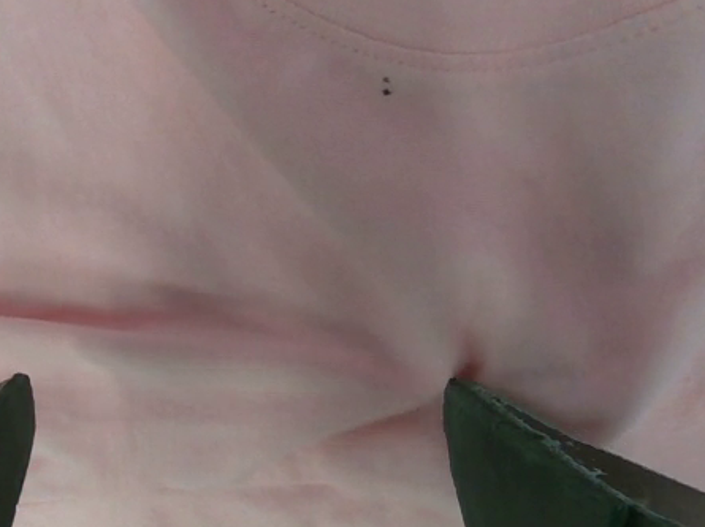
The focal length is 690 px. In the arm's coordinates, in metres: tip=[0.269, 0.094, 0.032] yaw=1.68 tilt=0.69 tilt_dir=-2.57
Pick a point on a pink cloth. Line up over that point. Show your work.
Pink cloth: pixel (217, 230)
Where the gripper would land: (267, 360)
Gap right in the picture ~ -0.013 m
Gap up in the picture ~ 0.032 m
Picture right, in the arm's axes = (cos(yaw), sin(yaw)) = (cos(1.68), sin(1.68)) = (-0.109, 0.994)
Picture up, in the arm's axes = (-sin(yaw), cos(yaw)) = (-0.994, -0.109)
Move = gap right * picture right + gap up * picture up = -0.013 * (-0.109, 0.994) + 0.032 * (-0.994, -0.109) = (-0.030, -0.016) m
Goal = tip + move = (0.269, 0.094) + (-0.030, -0.016) = (0.239, 0.078) m
Distance to move = sqrt((-0.030)**2 + (-0.016)**2) = 0.034 m
Lined up already (within 0.02 m)? 0.034 >= 0.02, so no
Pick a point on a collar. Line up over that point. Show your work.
Collar: pixel (471, 24)
Where the gripper would land: (267, 360)
Gap right in the picture ~ 0.041 m
Gap up in the picture ~ 0.075 m
Picture right, in the arm's axes = (cos(yaw), sin(yaw)) = (cos(1.68), sin(1.68)) = (-0.109, 0.994)
Picture up, in the arm's axes = (-sin(yaw), cos(yaw)) = (-0.994, -0.109)
Move = gap right * picture right + gap up * picture up = 0.041 * (-0.109, 0.994) + 0.075 * (-0.994, -0.109) = (-0.079, 0.033) m
Goal = tip + move = (0.269, 0.094) + (-0.079, 0.033) = (0.190, 0.127) m
Distance to move = sqrt((-0.079)**2 + 0.033**2) = 0.086 m
Lined up already (within 0.02 m)? 0.086 >= 0.02, so no
